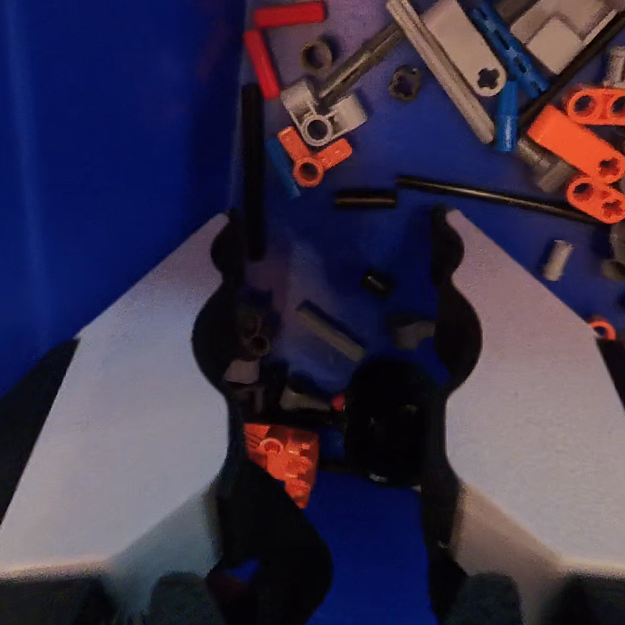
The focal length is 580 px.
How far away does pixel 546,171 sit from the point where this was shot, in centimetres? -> Pixel 546,171 sits 13 cm from the camera.
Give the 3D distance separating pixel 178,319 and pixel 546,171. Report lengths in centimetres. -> The real-world distance between pixel 178,319 and pixel 546,171 is approximately 9 cm.
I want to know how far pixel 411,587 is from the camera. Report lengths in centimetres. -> The distance between the lens and pixel 411,587 is 17 cm.
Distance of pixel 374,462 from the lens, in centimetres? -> From the lens, pixel 374,462 is about 17 cm away.
